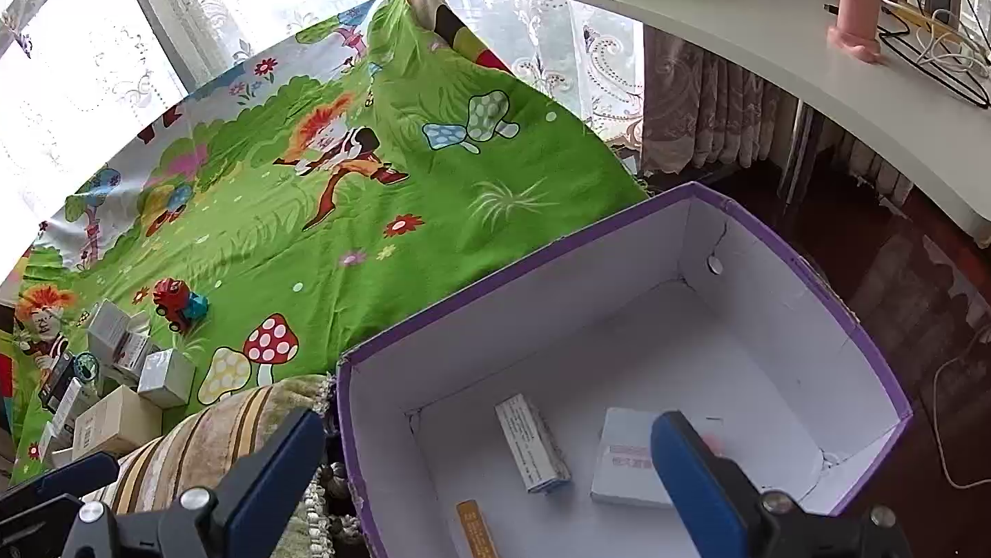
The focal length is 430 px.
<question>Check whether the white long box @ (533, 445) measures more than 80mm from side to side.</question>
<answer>No</answer>
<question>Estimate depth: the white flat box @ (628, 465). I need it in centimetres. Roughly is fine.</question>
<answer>Approx. 26cm</answer>
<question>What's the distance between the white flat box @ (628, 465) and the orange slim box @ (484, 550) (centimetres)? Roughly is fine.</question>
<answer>Approx. 12cm</answer>
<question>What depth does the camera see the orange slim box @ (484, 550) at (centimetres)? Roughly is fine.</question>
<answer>Approx. 26cm</answer>
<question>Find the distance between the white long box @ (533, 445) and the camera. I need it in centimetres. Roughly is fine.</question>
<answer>Approx. 28cm</answer>
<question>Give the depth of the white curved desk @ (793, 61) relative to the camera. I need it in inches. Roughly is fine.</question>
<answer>Approx. 9in</answer>
